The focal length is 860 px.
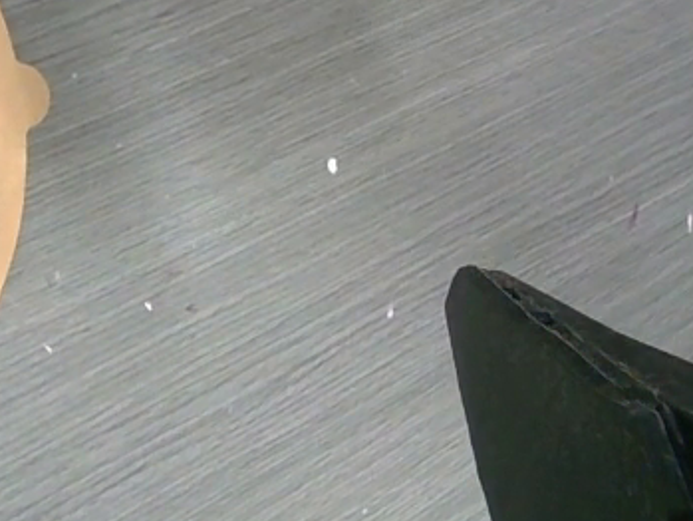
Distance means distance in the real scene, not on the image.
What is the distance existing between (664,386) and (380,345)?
0.236m

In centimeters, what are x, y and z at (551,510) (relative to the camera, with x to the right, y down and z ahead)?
(2.5, 3.1, 11.5)

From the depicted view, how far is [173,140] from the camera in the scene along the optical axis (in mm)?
272

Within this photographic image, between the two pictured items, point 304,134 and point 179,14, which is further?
point 304,134

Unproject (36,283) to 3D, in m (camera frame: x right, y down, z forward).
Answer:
(-0.096, 0.007, 0.258)

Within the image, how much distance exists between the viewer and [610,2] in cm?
35.5

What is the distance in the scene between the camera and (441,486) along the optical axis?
362 millimetres

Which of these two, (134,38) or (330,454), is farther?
(330,454)

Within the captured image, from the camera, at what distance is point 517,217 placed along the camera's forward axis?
353 mm

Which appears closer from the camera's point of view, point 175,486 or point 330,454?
point 175,486

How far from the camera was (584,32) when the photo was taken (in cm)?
35.1

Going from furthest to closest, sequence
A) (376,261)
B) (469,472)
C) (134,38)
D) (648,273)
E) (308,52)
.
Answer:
(648,273) > (469,472) > (376,261) > (308,52) > (134,38)

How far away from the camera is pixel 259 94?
28.4 cm

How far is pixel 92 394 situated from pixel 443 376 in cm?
14.1

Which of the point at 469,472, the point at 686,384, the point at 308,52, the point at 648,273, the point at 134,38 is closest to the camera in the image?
the point at 686,384

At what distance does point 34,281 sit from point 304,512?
138 millimetres

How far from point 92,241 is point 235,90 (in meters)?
0.068

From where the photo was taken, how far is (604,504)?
0.100 metres

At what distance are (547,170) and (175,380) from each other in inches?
6.72

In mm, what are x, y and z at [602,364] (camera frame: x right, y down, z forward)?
(28, 11, 103)

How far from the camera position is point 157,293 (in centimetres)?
28.0

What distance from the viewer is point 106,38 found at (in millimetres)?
252

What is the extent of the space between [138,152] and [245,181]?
3.9 cm
